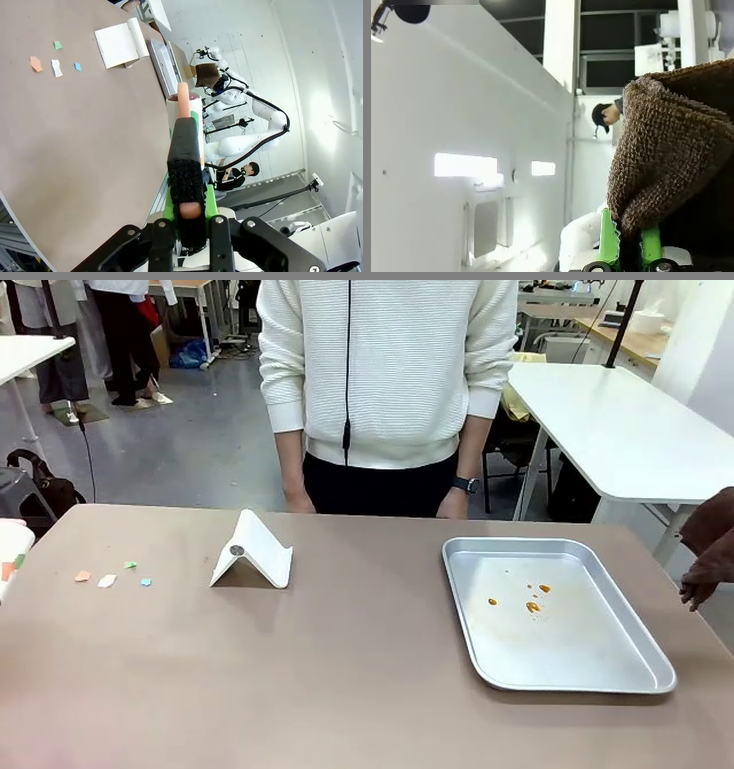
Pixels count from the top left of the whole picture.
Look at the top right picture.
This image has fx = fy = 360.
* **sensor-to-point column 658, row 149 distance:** 0.12 metres
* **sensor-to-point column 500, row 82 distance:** 3.74 metres
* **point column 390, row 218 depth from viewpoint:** 2.10 metres
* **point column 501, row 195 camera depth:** 3.68 metres
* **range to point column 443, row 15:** 2.67 metres
